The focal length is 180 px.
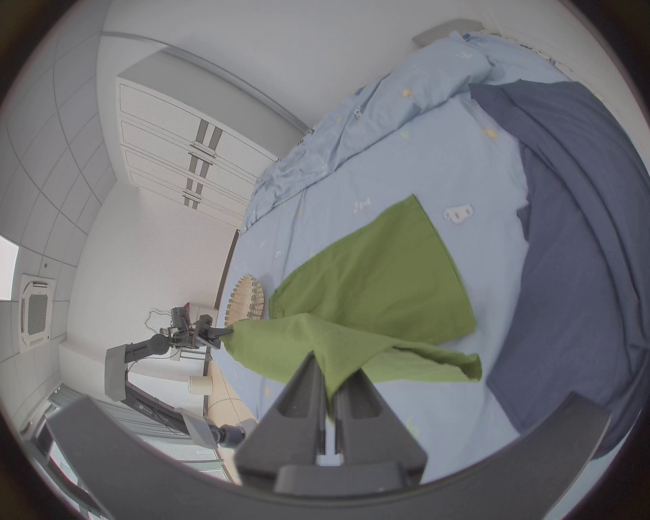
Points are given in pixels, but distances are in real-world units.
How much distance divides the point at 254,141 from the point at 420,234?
132.9 cm

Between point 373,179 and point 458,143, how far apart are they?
0.220 m

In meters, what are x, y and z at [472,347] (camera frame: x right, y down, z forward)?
(0.197, 0.115, 0.174)

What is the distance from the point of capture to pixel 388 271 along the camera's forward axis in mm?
304

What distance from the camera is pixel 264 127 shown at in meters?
1.149

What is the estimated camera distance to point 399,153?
0.379m

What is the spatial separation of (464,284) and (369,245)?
0.610ft

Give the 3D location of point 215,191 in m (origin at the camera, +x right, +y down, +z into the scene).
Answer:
(-1.173, -0.742, 1.634)

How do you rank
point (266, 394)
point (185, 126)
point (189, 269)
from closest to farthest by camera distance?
1. point (266, 394)
2. point (185, 126)
3. point (189, 269)

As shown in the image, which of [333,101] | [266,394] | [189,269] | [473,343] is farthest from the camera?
[189,269]

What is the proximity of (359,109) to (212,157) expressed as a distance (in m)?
1.326

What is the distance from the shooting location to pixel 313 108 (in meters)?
1.220

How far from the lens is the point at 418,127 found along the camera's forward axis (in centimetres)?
35.5

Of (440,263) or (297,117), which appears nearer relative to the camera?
(440,263)

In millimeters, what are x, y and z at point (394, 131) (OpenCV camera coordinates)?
(206, -376, 421)

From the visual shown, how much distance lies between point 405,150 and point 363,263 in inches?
12.19

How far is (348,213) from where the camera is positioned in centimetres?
45.0

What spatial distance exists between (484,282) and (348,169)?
1.593 feet

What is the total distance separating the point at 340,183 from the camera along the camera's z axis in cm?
52.6

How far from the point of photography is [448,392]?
17.3cm

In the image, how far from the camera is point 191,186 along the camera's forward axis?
1.548m

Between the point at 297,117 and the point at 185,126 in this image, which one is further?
the point at 297,117

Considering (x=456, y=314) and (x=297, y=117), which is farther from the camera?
(x=297, y=117)
